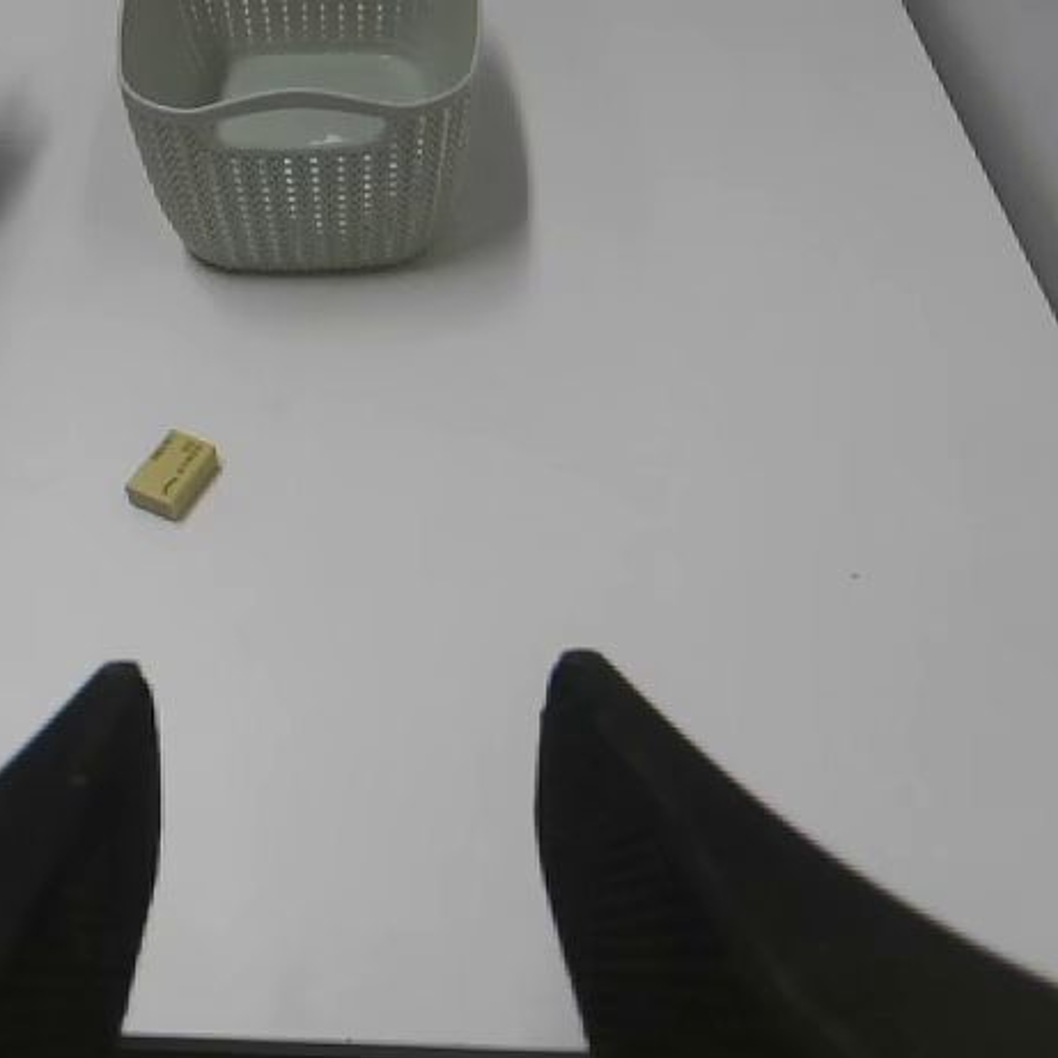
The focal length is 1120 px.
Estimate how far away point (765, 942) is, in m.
0.070
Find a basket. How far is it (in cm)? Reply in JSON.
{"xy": [306, 92], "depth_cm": 42.3}
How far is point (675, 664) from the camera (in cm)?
36.6
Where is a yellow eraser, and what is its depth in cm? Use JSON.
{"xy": [184, 464], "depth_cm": 41.3}
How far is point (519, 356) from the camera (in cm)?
45.5
